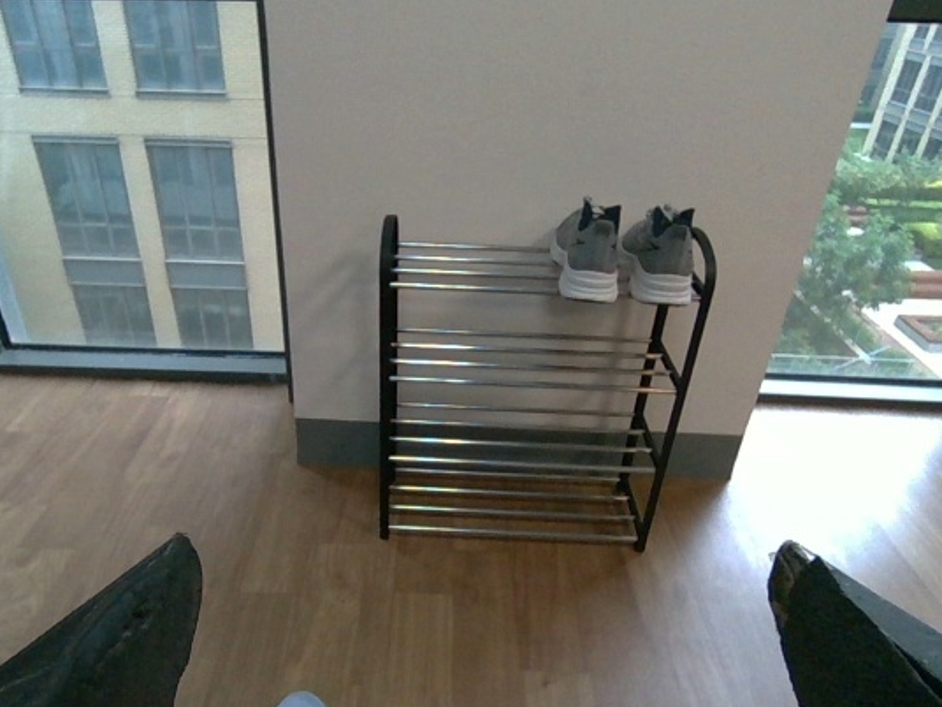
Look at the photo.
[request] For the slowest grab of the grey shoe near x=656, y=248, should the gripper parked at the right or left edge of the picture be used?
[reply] left
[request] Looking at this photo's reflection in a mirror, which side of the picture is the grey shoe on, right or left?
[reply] left
